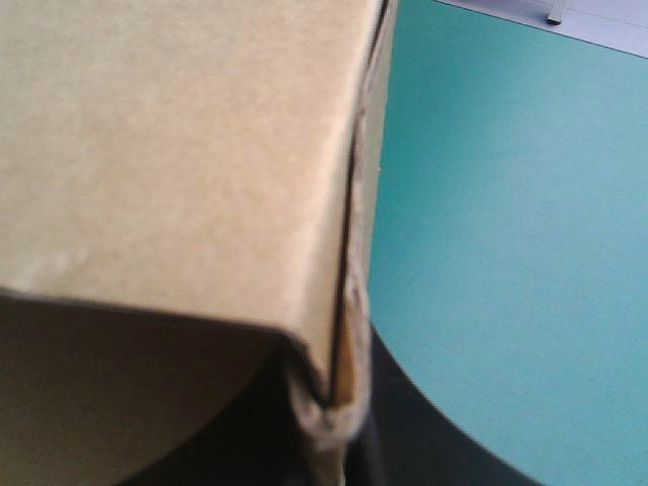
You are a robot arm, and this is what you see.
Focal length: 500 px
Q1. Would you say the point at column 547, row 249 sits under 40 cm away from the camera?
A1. yes

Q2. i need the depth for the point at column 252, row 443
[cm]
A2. Approximately 6.8 cm.

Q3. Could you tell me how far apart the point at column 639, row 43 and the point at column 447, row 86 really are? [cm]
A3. Around 16.7 cm, point to point.

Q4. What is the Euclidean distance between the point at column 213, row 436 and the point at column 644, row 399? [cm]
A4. I get 23.2 cm.

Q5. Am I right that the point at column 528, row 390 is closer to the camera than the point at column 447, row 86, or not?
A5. yes

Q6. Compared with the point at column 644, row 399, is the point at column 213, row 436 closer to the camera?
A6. yes

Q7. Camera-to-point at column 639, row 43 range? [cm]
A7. I'd estimate 39.8 cm.

